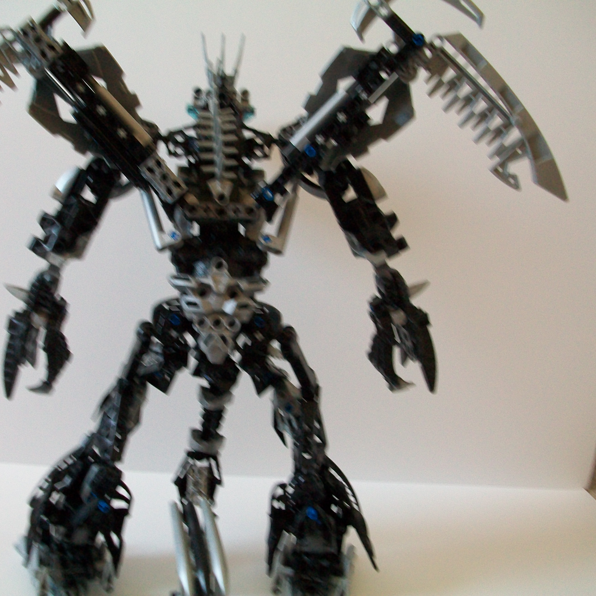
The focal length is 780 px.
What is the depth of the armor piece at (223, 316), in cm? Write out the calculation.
Edges: (179, 273), (220, 363)
Actual span ≈ 5.2 cm
Span in pixels = √((220 − 179)² + (363 − 273)²) = 99 px
Depth = focal length × actual span ÷ span in pixels = 780 × 5.2 ÷ 99 = 41.0 cm
